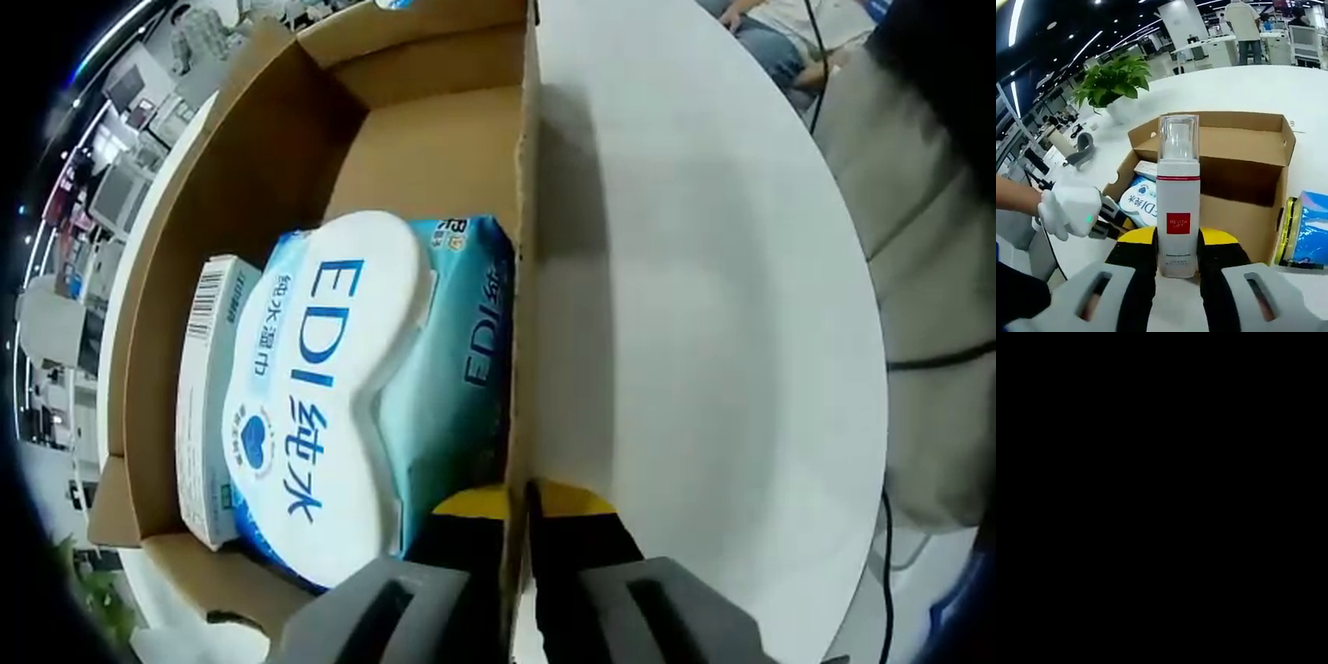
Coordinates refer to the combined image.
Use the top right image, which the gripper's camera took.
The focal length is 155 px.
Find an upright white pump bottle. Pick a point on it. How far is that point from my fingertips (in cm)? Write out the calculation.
Where the fingertips would meet: pixel (1186, 222), depth ≈ 12.8 cm
Upright white pump bottle: pixel (1177, 192), depth ≈ 9.3 cm
Ahead = object depth − fingertip depth = 9.3 − 12.8 = -3.5 cm
Right of the fingertips ≈ -0.9 cm
Down from the fingertips ≈ -3.5 cm
Straight-line distance = √(ahead² + right² + down²) = √((-3.5)² + (-0.9)² + (-3.5)²) = 5.0 cm
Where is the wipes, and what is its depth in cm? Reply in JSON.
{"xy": [1139, 200], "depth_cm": 26.2}
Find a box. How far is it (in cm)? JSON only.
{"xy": [1234, 145], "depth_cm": 25.1}
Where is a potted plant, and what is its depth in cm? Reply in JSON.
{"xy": [1110, 78], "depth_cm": 54.2}
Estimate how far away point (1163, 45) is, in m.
4.72
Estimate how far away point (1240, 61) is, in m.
2.07
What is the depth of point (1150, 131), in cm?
37.4
